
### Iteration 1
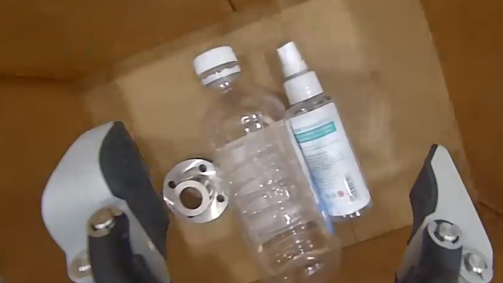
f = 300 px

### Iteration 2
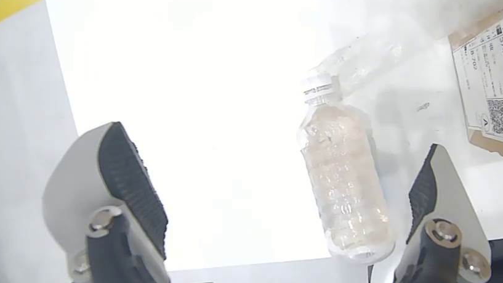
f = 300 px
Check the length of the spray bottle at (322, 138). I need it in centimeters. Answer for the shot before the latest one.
12.7 cm

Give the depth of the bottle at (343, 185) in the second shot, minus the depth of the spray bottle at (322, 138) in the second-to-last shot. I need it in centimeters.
8.7 cm

